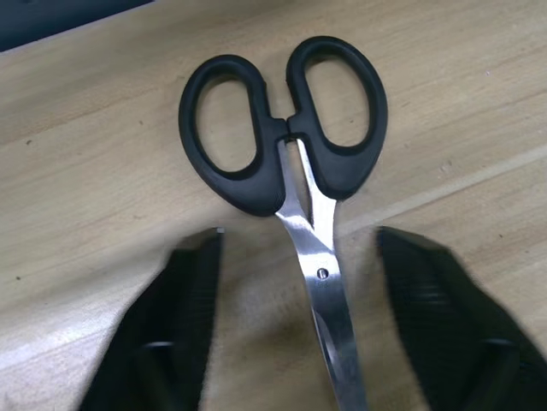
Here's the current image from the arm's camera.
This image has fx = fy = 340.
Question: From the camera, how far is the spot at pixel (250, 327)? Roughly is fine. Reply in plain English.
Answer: The depth of the spot at pixel (250, 327) is 0.10 meters.

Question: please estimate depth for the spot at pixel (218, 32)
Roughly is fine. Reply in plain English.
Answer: From the look of it, the spot at pixel (218, 32) is 0.12 meters from the camera.

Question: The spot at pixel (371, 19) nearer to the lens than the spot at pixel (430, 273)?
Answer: No.

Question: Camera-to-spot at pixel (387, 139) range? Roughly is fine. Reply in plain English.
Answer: Seen from the camera, the spot at pixel (387, 139) lies at a depth of 0.11 meters.

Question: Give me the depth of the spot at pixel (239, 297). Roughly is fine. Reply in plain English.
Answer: Looking through the camera, the spot at pixel (239, 297) is about 0.11 meters away.

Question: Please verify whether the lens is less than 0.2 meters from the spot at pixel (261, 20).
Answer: Yes.

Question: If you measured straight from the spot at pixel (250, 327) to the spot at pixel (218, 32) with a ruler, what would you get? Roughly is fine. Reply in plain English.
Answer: From the spot at pixel (250, 327) to the spot at pixel (218, 32) it is 0.10 meters.

